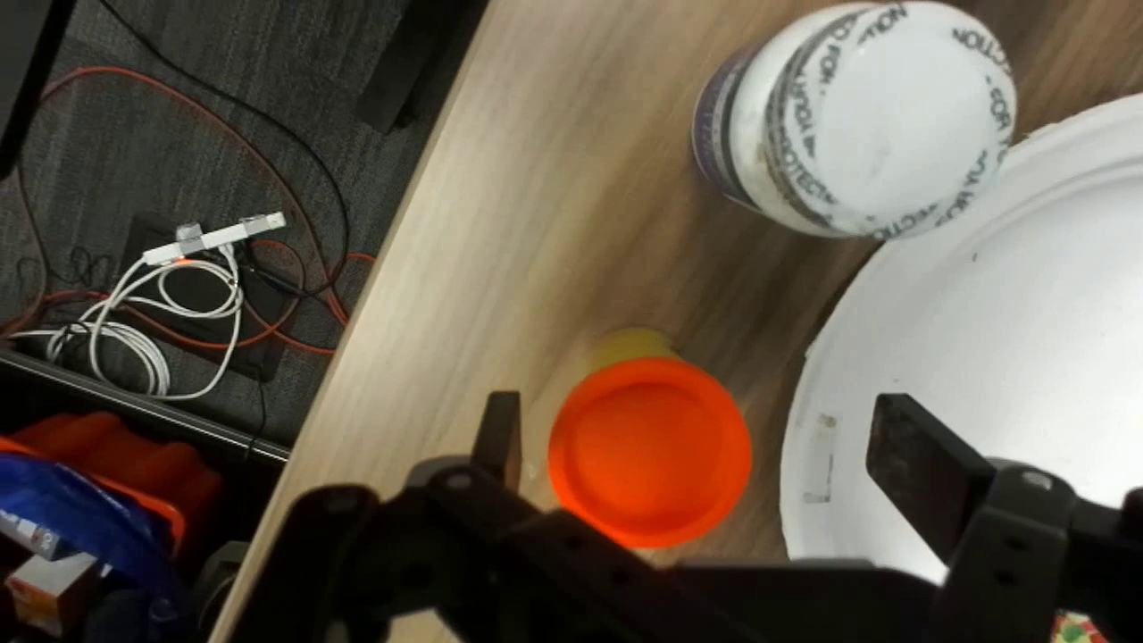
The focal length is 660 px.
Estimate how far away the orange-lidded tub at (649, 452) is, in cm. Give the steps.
Physical span ≈ 5.1 cm
Edges: (569, 393), (737, 501)
Span in pixels = √((737 - 569)² + (501 - 393)²) = 200 px
Depth = focal length · physical span / span in pixels = 660 · 5.1 / 200 = 16.8 cm
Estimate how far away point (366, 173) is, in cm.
122.1
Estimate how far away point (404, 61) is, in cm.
110.5
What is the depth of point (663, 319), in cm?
20.9
